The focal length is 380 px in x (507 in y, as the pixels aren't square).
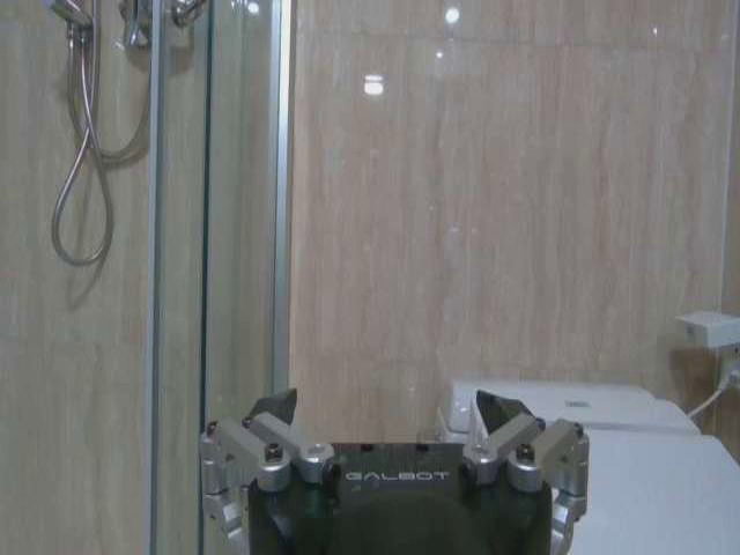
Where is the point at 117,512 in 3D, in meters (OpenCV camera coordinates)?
(-0.619, 0.411, 0.892)

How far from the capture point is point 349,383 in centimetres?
91.8

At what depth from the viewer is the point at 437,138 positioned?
2.964ft

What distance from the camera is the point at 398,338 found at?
91.3 centimetres

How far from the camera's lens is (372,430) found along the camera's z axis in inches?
35.93

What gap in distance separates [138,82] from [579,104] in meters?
1.072

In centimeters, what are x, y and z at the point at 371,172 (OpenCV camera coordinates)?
(-0.7, -20.3, 90.8)

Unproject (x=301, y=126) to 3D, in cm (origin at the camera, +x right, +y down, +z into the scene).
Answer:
(-18.1, -29.2, 91.9)

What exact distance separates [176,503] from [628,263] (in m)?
1.008

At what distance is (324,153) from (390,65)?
232 mm

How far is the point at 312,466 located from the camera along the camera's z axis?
12.7 cm

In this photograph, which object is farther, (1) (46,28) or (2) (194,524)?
(1) (46,28)

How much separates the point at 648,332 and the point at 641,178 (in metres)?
0.281

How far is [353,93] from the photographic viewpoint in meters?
0.924

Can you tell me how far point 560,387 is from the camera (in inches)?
29.02

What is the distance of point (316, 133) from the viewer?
924mm

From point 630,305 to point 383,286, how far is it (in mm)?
604

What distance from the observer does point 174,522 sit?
0.519 meters

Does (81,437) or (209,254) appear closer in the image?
(209,254)

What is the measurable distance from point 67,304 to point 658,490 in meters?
1.227
